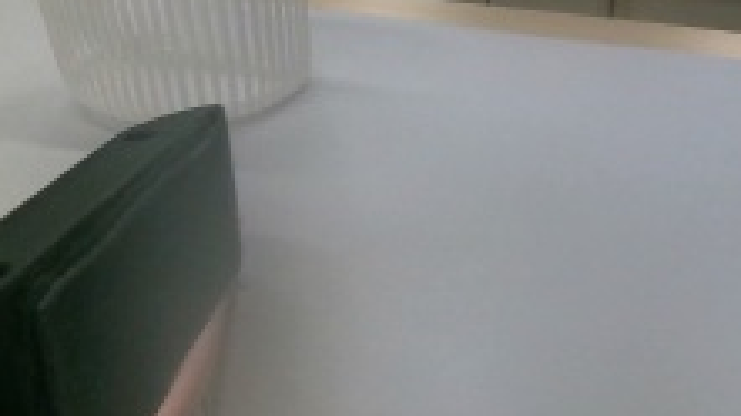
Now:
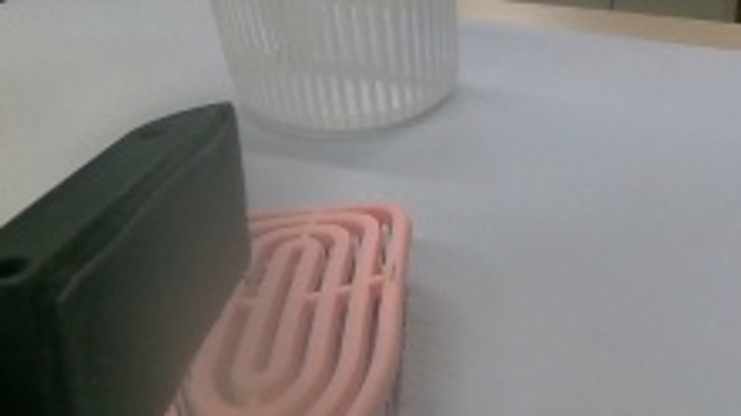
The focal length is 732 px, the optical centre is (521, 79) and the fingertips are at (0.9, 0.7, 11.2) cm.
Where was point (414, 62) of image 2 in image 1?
[261, 53]
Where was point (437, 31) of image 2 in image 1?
[286, 22]
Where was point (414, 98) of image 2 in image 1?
[262, 92]
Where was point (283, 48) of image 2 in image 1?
[116, 39]
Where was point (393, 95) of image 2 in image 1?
[239, 88]
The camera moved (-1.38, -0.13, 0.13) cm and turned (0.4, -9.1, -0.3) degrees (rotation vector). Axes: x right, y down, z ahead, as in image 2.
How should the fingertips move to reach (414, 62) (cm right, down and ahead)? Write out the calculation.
In image 1: (261, 53)
Lens distortion: small
With the camera's turn undone = (261, 53) rotated by (-0.4, 9.1, 0.3) degrees = (386, 58)
Parallax in x = 386 - 414 = -28 px
Pixels from centre = 386 - 521 = -135 px
Depth = (focal length * move right - pixels from centre * move ahead) / parallax = (732 * (-1.38) - (-135) * 0.13) / (-28) = (-1010.16 - (-17.55)) / (-28) = -992.61 / (-28) = 35.5 cm
Right of the camera = (x - centre x) * depth / focal length = (414 - 521) * 35.5 / 732 = -5.2 cm
Down from the camera = (y - centre y) * depth / focal length = (62 - 79) * 35.5 / 732 = -0.8 cm
Offset = (right, down, depth) - fingertips = (-5.2, -0.8, 35.5) - (0.9, 0.7, 11.2) = (-6.1, -1.5, 24.3) cm
Between the fingers? no
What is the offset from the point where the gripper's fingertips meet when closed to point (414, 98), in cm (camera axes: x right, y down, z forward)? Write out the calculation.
In image 1: (262, 92)
Lens distortion: small
With the camera's turn undone = (262, 92) rotated by (-0.4, 9.1, 0.3) degrees = (387, 95)
Parallax in x = 387 - 414 = -27 px
Pixels from centre = 387 - 521 = -134 px
Depth = (focal length * move right - pixels from centre * move ahead) / parallax = (732 * (-1.38) - (-134) * 0.13) / (-27) = (-1010.16 - (-17.42)) / (-27) = -992.74 / (-27) = 36.8 cm
Right of the camera = (x - centre x) * depth / focal length = (414 - 521) * 36.8 / 732 = -5.4 cm
Down from the camera = (y - centre y) * depth / focal length = (98 - 79) * 36.8 / 732 = 1.0 cm
Offset = (right, down, depth) - fingertips = (-5.4, 1.0, 36.8) - (0.9, 0.7, 11.2) = (-6.3, 0.3, 25.6) cm
Between the fingers? no
